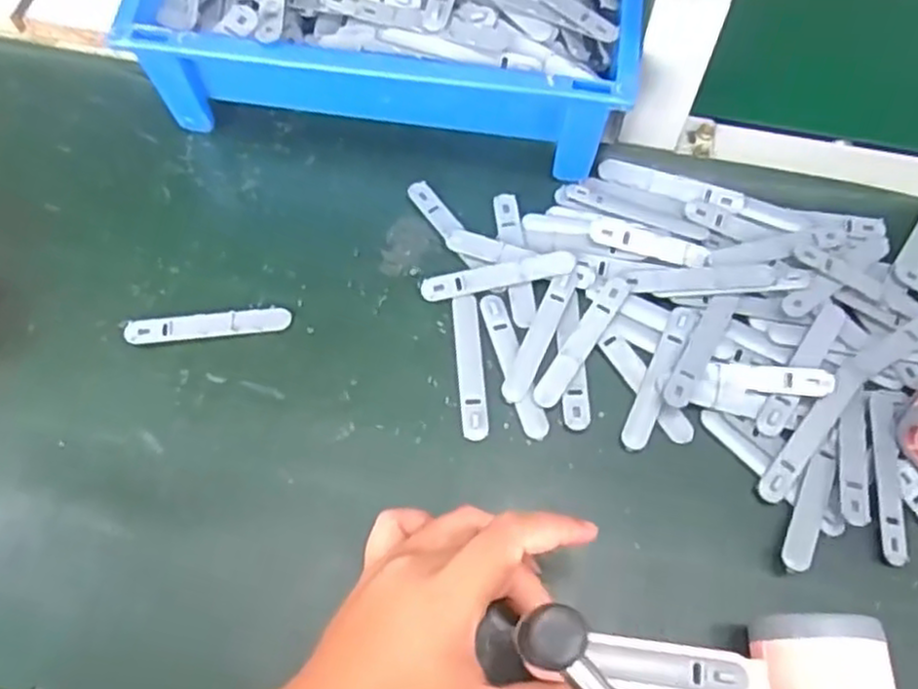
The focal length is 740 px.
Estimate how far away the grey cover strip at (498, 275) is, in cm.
45.6
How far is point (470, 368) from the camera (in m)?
0.433
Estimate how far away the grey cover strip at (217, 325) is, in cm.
44.4
